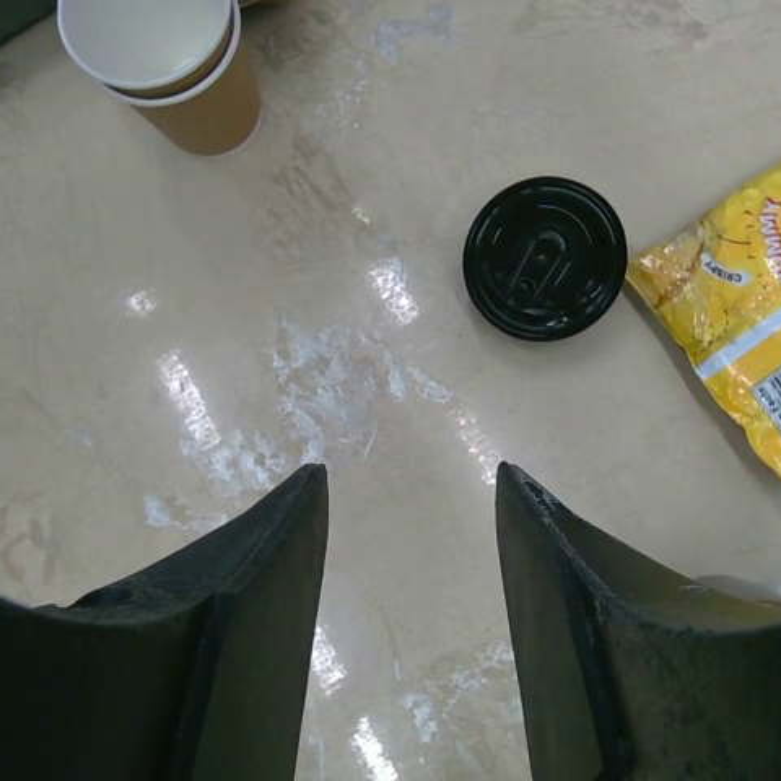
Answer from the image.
The black lid should sit in the middle of the final image. Trimming is not allowed, only adding canvas: which side, left or right?
Answer:
Right.
If you crop this photo from the top edge downward, is the kraft cup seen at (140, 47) the last of the two to be cut away, compared with the black lid?
Answer:
No.
With left and right reversed by mistake, which of the kraft cup or the black lid would be picked as 'the one on the right'?
Answer:
The kraft cup.
Turn this picture through a full turn: is the kraft cup then on the right or left of it?
Answer:
Left.
